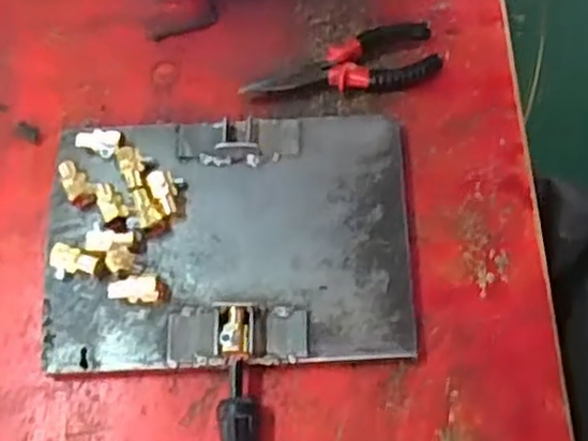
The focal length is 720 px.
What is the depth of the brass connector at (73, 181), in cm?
52.5
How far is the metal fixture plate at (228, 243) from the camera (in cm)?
52.9
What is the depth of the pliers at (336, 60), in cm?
58.6
